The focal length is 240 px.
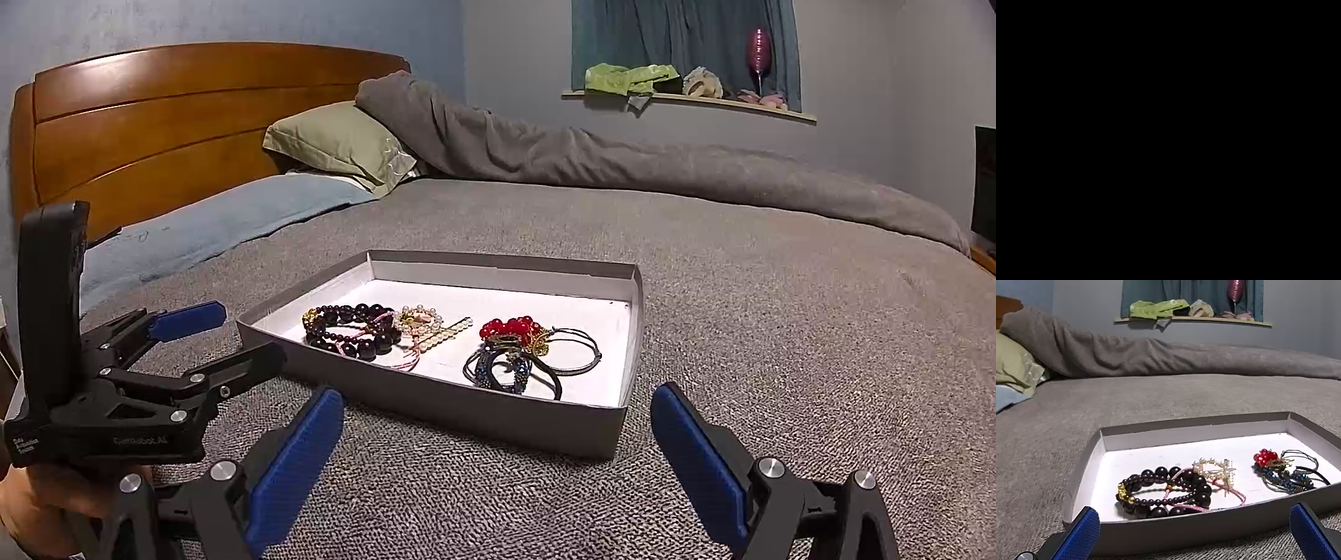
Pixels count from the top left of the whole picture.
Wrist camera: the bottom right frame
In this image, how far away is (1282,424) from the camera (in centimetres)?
34.0

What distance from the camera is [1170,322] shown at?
2.23 meters

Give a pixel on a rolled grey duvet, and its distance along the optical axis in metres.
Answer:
(1195, 356), 0.916 metres

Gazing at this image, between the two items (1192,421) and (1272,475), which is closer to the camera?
(1272,475)

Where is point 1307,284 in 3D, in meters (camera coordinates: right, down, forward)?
(1.536, -1.631, 2.080)

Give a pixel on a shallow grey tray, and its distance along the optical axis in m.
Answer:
(1334, 491), 0.155 m

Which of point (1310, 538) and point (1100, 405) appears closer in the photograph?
point (1310, 538)

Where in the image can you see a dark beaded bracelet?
(1165, 491)

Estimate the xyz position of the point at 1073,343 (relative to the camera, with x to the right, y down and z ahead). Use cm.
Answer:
(-39.6, -32.3, 89.5)

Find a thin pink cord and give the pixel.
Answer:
(1230, 495)

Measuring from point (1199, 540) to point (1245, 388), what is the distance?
597 millimetres

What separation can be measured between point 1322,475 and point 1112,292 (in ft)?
7.87

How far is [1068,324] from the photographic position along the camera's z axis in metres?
0.91

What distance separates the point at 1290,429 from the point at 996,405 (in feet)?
2.33

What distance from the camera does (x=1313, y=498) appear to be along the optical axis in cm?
15.2

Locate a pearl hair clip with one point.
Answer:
(1215,470)

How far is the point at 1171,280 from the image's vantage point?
2611mm

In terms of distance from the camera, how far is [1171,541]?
0.15m

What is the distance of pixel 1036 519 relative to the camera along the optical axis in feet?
0.58

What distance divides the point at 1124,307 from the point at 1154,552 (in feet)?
7.76

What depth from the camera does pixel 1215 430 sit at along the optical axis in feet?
1.08

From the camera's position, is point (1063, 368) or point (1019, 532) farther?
point (1063, 368)
